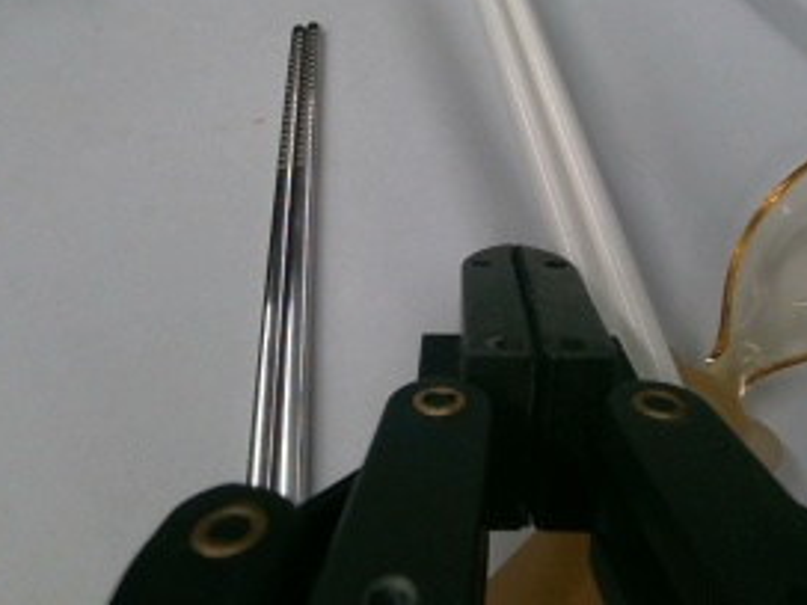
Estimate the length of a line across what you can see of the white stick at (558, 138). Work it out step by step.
Actual size ~ 1.1 cm
Opposite edges: (529, 150), (579, 131)
Size in the image = sqrt((579 - 529)**2 + (150 - 131)**2) = 53 px
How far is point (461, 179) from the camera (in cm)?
13.4
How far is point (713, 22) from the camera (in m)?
0.141
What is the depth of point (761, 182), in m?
0.124
